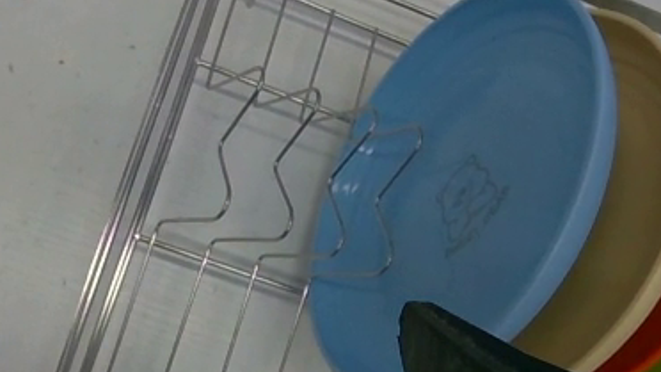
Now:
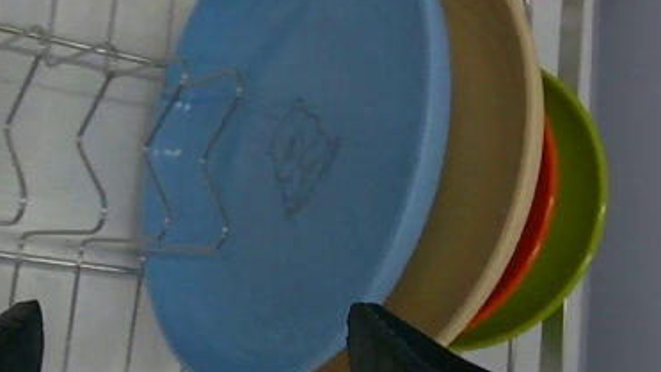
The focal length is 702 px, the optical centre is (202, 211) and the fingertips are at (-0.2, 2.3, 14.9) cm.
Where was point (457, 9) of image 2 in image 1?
[631, 92]
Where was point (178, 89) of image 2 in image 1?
[365, 136]
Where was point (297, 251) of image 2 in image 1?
[454, 281]
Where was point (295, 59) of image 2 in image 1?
[474, 120]
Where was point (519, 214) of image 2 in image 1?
out of view
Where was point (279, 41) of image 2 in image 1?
[461, 104]
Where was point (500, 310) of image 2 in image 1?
out of view
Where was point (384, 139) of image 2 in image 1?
[547, 189]
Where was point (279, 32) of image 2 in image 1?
[462, 97]
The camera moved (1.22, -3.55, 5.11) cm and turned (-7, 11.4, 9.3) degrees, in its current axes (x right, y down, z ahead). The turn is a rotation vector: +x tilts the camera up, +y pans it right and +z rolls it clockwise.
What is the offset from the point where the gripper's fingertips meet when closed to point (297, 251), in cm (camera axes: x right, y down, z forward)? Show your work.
Same point in image 1: (454, 281)
Lens distortion: small
Corrected for the turn = (454, 281) rotated by (7, -11.4, -9.3) degrees = (306, 165)
Shift in y = 165 - 251 = -86 px
Pixels from centre = 165 - 211 = -46 px
Depth = (focal length * move down - pixels from centre * move ahead) / shift = (702 * (-3.55) - (-46) * 5.11) / (-86) = (-2492.1 - (-235.06)) / (-86) = -2257.04 / (-86) = 26.2 cm
Right of the camera = (x - centre x) * depth / focal length = (297 - 202) * 26.2 / 702 = 3.5 cm
Down from the camera = (y - centre y) * depth / focal length = (251 - 211) * 26.2 / 702 = 1.5 cm
From the fingertips = (right, down, depth) - fingertips = (3.5, 1.5, 26.2) - (-0.2, 2.3, 14.9) = (3.7, -0.8, 11.3) cm
Between the fingers? no
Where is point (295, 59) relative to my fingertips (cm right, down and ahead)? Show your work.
Same point in image 1: (474, 120)
Lens distortion: small
Corrected for the turn = (474, 120) rotated by (7, -11.4, -9.3) degrees = (304, 7)
Shift in y = 7 - 59 = -52 px
Pixels from centre = 7 - 211 = -204 px
Depth = (focal length * move down - pixels from centre * move ahead) / shift = (702 * (-3.55) - (-204) * 5.11) / (-52) = (-2492.1 - (-1042.44)) / (-52) = -1449.66 / (-52) = 27.9 cm
Right of the camera = (x - centre x) * depth / focal length = (295 - 202) * 27.9 / 702 = 3.7 cm
Down from the camera = (y - centre y) * depth / focal length = (59 - 211) * 27.9 / 702 = -6.0 cm
From the fingertips = (right, down, depth) - fingertips = (3.7, -6.0, 27.9) - (-0.2, 2.3, 14.9) = (3.9, -8.3, 13.0) cm
Between the fingers? no
